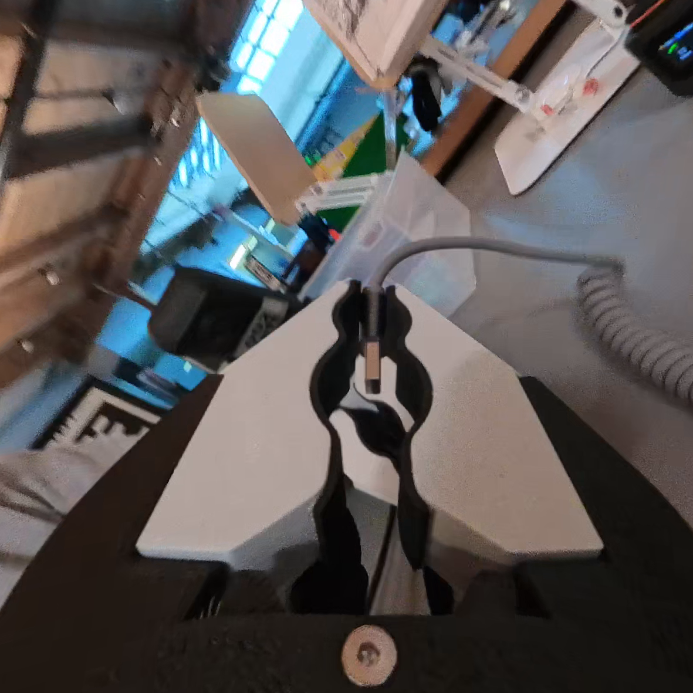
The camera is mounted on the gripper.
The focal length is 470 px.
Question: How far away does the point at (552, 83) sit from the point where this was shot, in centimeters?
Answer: 46.5 cm, roughly.

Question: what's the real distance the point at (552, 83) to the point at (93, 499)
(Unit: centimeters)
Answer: I'd say 55.0 cm.

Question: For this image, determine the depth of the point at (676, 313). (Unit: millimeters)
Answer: 182 mm or so.

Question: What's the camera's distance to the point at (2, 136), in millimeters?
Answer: Its depth is about 3695 mm.

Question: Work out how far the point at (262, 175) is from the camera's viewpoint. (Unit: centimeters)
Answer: It's roughly 78.3 cm from the lens.

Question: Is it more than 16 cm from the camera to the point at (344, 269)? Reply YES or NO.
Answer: YES.

